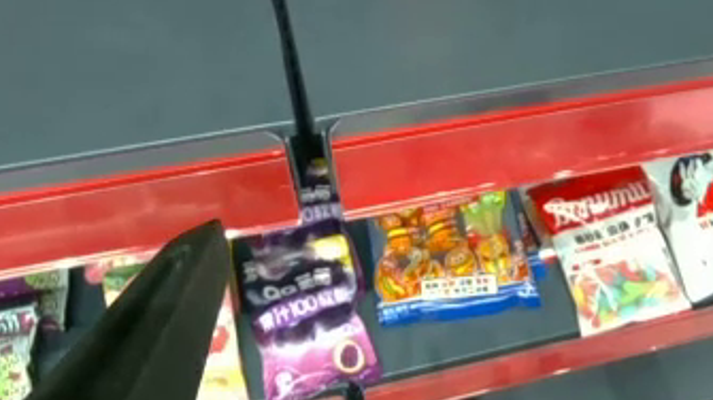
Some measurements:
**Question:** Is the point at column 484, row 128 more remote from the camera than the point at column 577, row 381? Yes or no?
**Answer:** no

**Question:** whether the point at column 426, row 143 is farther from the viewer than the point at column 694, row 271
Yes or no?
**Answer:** no

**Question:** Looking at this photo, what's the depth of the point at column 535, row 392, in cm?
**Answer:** 104.1

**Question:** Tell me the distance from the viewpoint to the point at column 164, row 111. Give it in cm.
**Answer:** 32.6

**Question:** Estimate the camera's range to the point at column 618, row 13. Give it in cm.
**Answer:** 34.2

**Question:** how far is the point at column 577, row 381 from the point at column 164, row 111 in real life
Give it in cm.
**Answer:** 90.1

